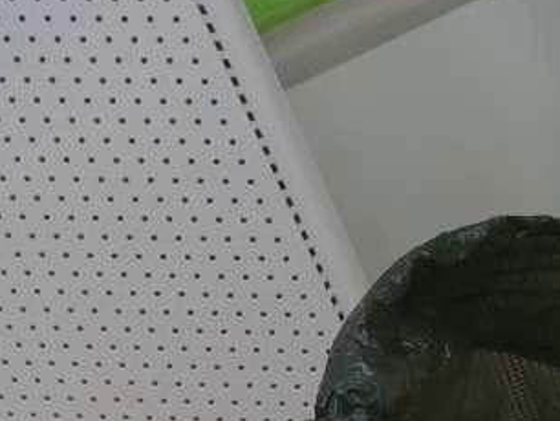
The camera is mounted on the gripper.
Q: Do you think the point at (339,17) or the point at (63,15) is closer to the camera?
A. the point at (339,17)
B. the point at (63,15)
A: B.
Q: Looking at this photo, what's the depth of the point at (546,151)?
A. 105.6 cm
B. 58.9 cm
C. 189.3 cm
A: A.
Q: Any idea how far the point at (30,345) is from the point at (546,151)?
A. 114.4 cm
B. 78.8 cm
A: B.
Q: Quick one: depth of the point at (30,345)?
A. 259.6 cm
B. 121.1 cm
C. 56.5 cm
D. 26.3 cm
A: C.
Q: From this vantage point, how far off is the point at (295,398)?
A. 29.0 cm
B. 56.1 cm
A: B.
